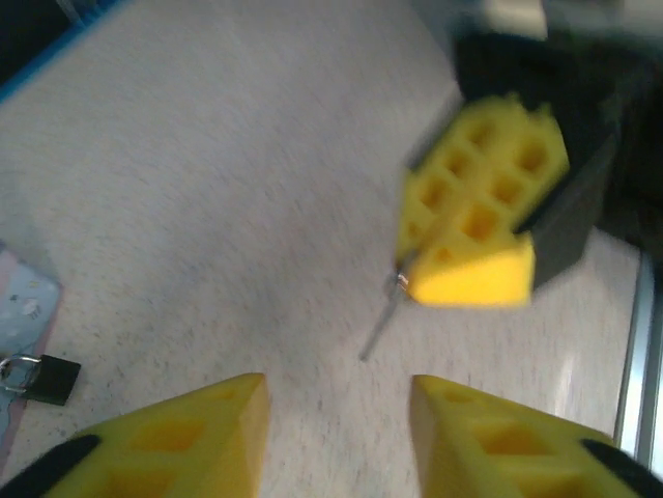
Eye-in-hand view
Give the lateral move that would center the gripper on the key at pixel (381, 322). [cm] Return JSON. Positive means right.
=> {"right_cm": 3.8}
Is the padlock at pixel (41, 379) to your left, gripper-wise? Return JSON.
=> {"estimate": true}
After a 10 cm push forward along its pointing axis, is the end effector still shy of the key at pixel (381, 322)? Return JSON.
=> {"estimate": true}
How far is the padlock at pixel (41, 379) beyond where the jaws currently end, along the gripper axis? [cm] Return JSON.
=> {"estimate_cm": 15.4}
